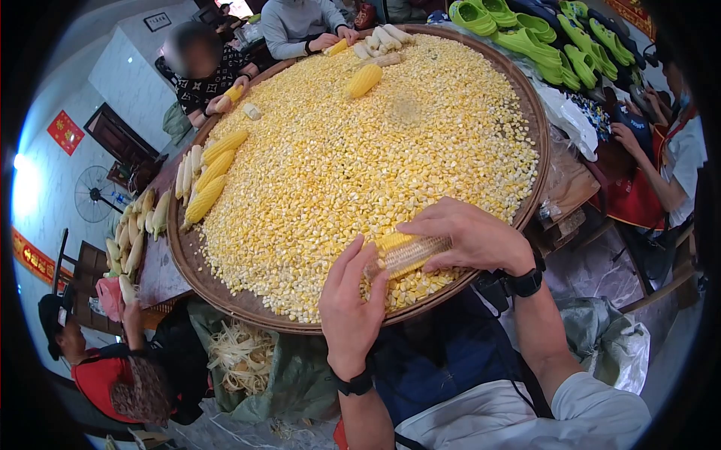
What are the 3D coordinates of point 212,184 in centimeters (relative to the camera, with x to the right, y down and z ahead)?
(-44.8, -10.8, 57.7)

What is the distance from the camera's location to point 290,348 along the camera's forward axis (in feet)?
1.874

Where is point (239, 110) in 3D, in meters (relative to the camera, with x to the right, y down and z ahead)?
(-0.511, -0.456, 0.785)

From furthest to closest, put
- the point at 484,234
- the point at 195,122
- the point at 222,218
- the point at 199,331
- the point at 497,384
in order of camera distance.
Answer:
the point at 195,122, the point at 199,331, the point at 222,218, the point at 497,384, the point at 484,234

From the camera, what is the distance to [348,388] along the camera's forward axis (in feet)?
0.808

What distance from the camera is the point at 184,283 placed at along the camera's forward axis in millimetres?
542

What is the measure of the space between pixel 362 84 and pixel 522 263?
0.574 metres

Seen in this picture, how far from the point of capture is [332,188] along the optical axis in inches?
18.78

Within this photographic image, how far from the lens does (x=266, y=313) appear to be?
41.0 centimetres

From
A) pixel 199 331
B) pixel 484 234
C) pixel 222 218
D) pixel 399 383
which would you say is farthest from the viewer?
pixel 199 331

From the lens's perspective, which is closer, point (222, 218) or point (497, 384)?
point (497, 384)

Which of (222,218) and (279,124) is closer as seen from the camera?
(222,218)

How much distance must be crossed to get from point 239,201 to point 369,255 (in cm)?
42.0

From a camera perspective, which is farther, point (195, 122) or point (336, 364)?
point (195, 122)

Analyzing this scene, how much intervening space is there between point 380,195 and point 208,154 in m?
0.583

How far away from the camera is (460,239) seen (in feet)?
0.880

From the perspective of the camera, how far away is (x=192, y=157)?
0.687 metres

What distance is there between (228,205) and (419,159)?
0.501m

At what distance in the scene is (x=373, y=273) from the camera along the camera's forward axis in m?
0.335

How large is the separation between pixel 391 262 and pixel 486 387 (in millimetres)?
338

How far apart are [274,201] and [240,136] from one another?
337mm

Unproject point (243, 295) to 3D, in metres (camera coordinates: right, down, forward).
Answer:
(-0.266, 0.169, 0.448)

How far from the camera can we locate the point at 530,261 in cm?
23.0
